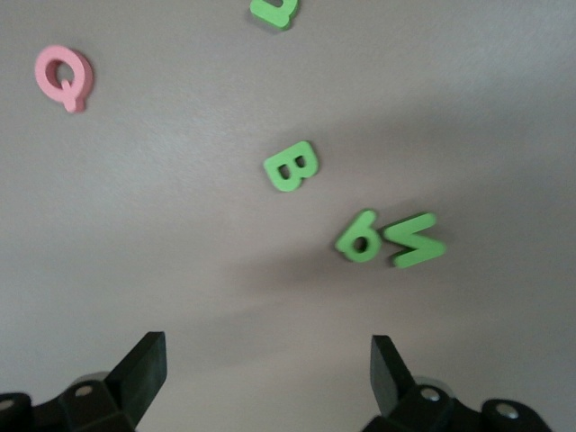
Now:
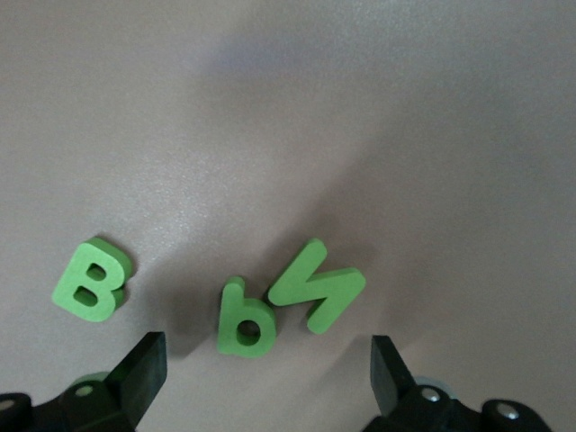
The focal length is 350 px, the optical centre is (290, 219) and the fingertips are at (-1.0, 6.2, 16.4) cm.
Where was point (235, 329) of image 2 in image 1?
[354, 238]
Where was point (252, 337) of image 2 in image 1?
[359, 250]
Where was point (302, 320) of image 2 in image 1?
[390, 256]
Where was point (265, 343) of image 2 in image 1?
[365, 256]
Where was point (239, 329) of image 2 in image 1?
[356, 241]
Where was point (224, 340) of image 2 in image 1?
[344, 241]
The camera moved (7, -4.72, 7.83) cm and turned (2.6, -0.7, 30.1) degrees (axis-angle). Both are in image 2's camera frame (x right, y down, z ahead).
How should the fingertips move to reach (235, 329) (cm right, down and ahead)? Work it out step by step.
In image 1: (354, 238)
Lens distortion: small
With the camera's turn undone = (354, 238) rotated by (-2.6, 0.7, -30.1) degrees = (363, 217)
Parallax in x = 363 - 235 = 128 px
Pixels from centre = 363 - 290 = 73 px
Depth = (focal length * move right - pixels from centre * move ahead) / parallax = (350 * 7 - 73 * 7.83) / 128 = (2450 - 571.59) / 128 = 1878.41 / 128 = 14.7 cm
Right of the camera = (x - centre x) * depth / focal length = (235 - 290) * 14.7 / 350 = -2.3 cm
Down from the camera = (y - centre y) * depth / focal length = (329 - 219) * 14.7 / 350 = 4.6 cm
From the fingertips = (right, down, depth) - fingertips = (-2.3, 4.6, 14.7) - (-1.0, 6.2, 16.4) = (-1.3, -1.6, -1.7) cm
Between the fingers? maybe
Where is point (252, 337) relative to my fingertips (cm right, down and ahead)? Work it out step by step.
In image 1: (359, 250)
Lens distortion: small
With the camera's turn undone = (359, 250) rotated by (-2.6, 0.7, -30.1) degrees = (374, 225)
Parallax in x = 374 - 252 = 122 px
Pixels from centre = 374 - 290 = 84 px
Depth = (focal length * move right - pixels from centre * move ahead) / parallax = (350 * 7 - 84 * 7.83) / 122 = (2450 - 657.72) / 122 = 1792.28 / 122 = 14.7 cm
Right of the camera = (x - centre x) * depth / focal length = (252 - 290) * 14.7 / 350 = -1.6 cm
Down from the camera = (y - centre y) * depth / focal length = (337 - 219) * 14.7 / 350 = 5.0 cm
From the fingertips = (right, down, depth) - fingertips = (-1.6, 5.0, 14.7) - (-1.0, 6.2, 16.4) = (-0.6, -1.2, -1.7) cm
Between the fingers? maybe
